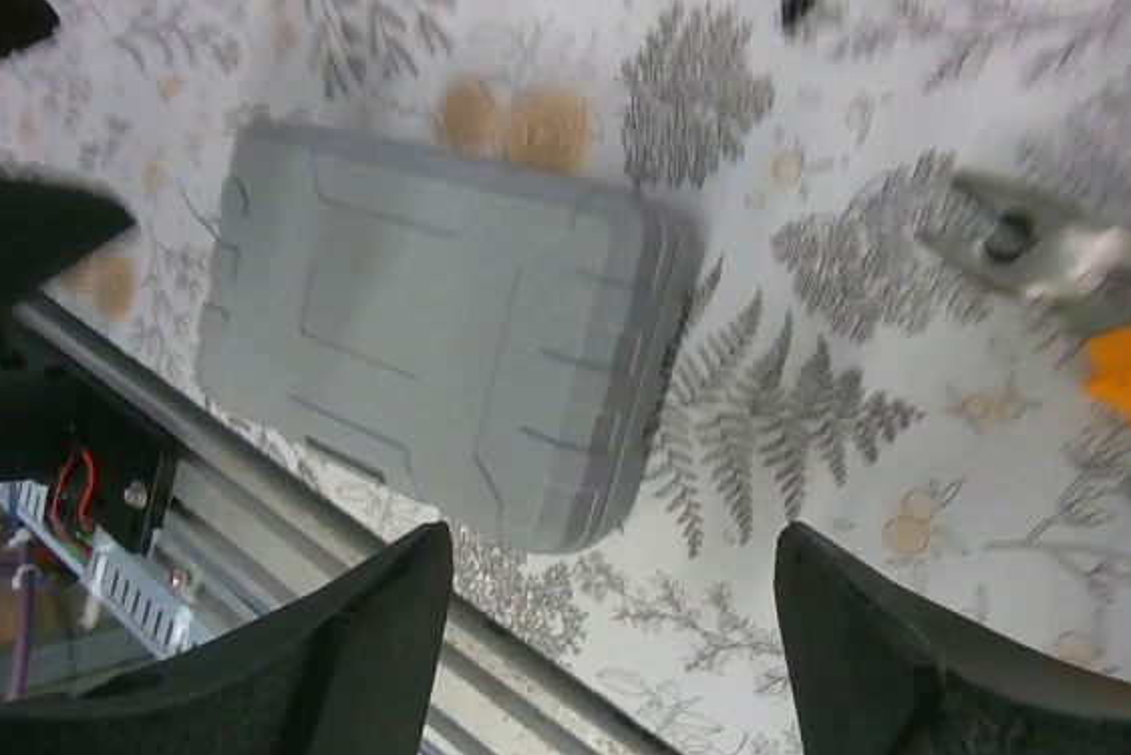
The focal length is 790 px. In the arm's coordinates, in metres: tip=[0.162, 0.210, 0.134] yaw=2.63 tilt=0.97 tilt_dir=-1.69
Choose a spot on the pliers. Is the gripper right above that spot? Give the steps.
Pliers: pixel (1047, 254)
Spot straight below the gripper: (797, 498)
Error right in the picture ≈ 0.072 m
Error up in the picture ≈ 0.068 m
Picture right, in the arm's axes = (cos(yaw), sin(yaw)) = (cos(2.63), sin(2.63)) = (-0.872, 0.490)
Picture up, in the arm's axes = (-sin(yaw), cos(yaw)) = (-0.490, -0.872)
Move = error right · picture right + error up · picture up = 0.072 · (-0.872, 0.490) + 0.068 · (-0.490, -0.872) = (-0.096, -0.024) m
Target = tip + move = (0.162, 0.210) + (-0.096, -0.024) = (0.066, 0.186) m
Length of the move = √((-0.096)² + (-0.024)²) = 0.099 m
Lined up (within 0.02 m)? 0.099 ≥ 0.02, so no
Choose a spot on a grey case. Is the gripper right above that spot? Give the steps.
Grey case: pixel (453, 323)
Spot straight below the gripper: (797, 498)
Error right in the picture ≈ -0.100 m
Error up in the picture ≈ 0.057 m
Picture right, in the arm's axes = (cos(yaw), sin(yaw)) = (cos(2.63), sin(2.63)) = (-0.872, 0.490)
Picture up, in the arm's axes = (-sin(yaw), cos(yaw)) = (-0.490, -0.872)
Move = error right · picture right + error up · picture up = -0.100 · (-0.872, 0.490) + 0.057 · (-0.490, -0.872) = (0.059, -0.099) m
Target = tip + move = (0.162, 0.210) + (0.059, -0.099) = (0.221, 0.111) m
Length of the move = √(0.059² + (-0.099)²) = 0.115 m
Lined up (within 0.02 m)? 0.115 ≥ 0.02, so no
